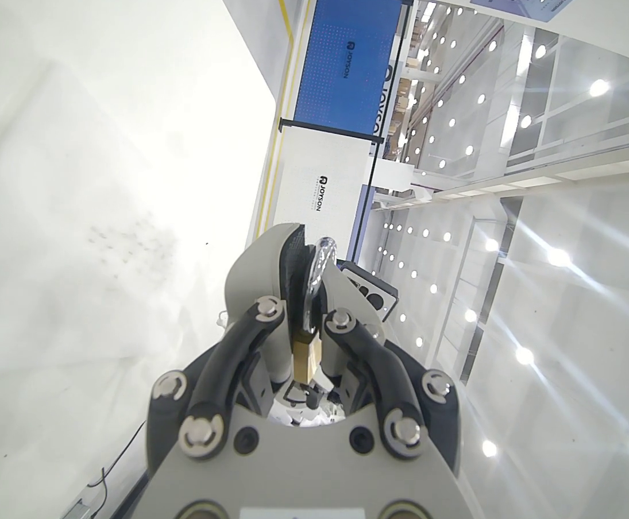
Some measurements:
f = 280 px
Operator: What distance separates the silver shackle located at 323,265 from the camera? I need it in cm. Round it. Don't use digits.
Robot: Eleven centimetres.
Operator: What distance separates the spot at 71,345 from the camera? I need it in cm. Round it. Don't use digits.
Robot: Twenty-three centimetres.
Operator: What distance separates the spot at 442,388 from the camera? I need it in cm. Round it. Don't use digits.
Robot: Eight centimetres.
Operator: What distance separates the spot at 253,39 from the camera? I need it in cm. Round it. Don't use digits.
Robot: One hundred eighty-one centimetres.
